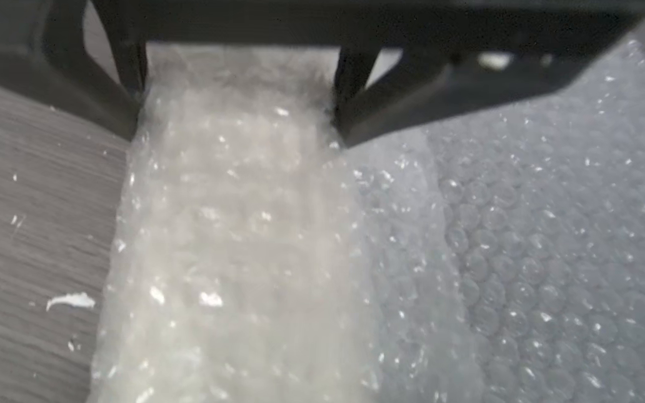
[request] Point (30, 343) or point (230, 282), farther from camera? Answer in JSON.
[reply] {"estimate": "point (30, 343)"}
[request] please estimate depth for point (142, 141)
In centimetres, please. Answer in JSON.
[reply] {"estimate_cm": 9.8}
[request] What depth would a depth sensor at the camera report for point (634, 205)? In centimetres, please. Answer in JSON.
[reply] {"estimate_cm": 20.5}
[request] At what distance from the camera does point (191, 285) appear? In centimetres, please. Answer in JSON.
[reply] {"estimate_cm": 8.7}
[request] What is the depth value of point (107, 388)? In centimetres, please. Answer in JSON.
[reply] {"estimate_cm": 8.0}
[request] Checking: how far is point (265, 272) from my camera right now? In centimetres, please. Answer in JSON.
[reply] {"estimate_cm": 9.4}
